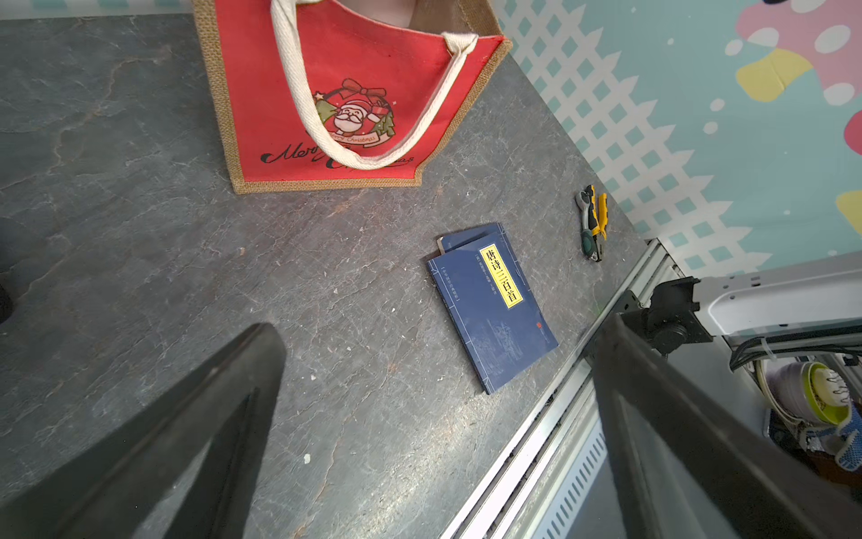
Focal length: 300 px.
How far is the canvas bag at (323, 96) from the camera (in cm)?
27.3
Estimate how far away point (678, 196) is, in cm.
60.6
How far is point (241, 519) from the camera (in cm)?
7.6
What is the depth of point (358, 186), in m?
0.404
